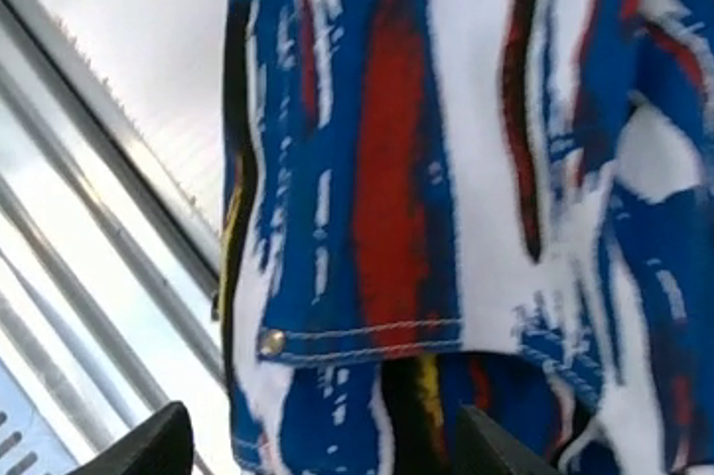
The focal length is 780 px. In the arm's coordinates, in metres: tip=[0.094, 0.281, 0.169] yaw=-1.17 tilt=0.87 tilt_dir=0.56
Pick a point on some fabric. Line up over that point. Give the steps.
Fabric: pixel (569, 176)
Going straight down, the gripper lands at: (374, 382)
Offset right in the picture: about 0.056 m
Offset up in the picture: about 0.060 m
Picture right, in the arm's axes = (cos(yaw), sin(yaw)) = (cos(-1.17), sin(-1.17)) = (0.390, -0.921)
Picture up, in the arm's axes = (-sin(yaw), cos(yaw)) = (0.921, 0.390)
Move = offset right * picture right + offset up * picture up = 0.056 * (0.390, -0.921) + 0.060 * (0.921, 0.390) = (0.077, -0.028) m
New position = tip + move = (0.094, 0.281) + (0.077, -0.028) = (0.171, 0.253) m
Length of the move = sqrt(0.077^2 + (-0.028)^2) = 0.082 m
Lined up already (within 0.02 m)? 0.082 >= 0.02, so no
